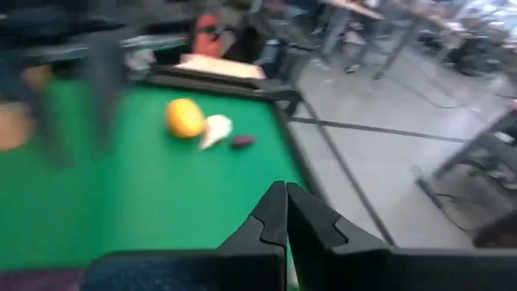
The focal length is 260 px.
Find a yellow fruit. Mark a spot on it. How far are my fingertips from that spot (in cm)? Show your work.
Where the fingertips would meet: pixel (285, 191), depth: about 10.9 cm
Yellow fruit: pixel (186, 117), depth: about 43.9 cm
Ahead = object depth - fingertip depth = 43.9 - 10.9 = 33.0 cm
Right of the fingertips: about -13.4 cm
Down from the fingertips: about -6.7 cm
Total distance = sqrt(ahead^2 + right^2 + down^2) = sqrt(33.0^2 + (-13.4)^2 + (-6.7)^2) = 36.2 cm
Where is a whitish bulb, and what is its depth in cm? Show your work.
Position in the image: (218, 130)
Opposite edges: (205, 130), (227, 136)
Apparent size = sqrt((227 - 205)^2 + (136 - 130)^2) = 23 px
True size: about 4.1 cm
Distance from the camera = focal length * true size / apparent size = 260 * 4.1 / 23 = 46.3 cm
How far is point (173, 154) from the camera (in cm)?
42.9
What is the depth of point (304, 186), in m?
0.484
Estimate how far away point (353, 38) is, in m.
3.758
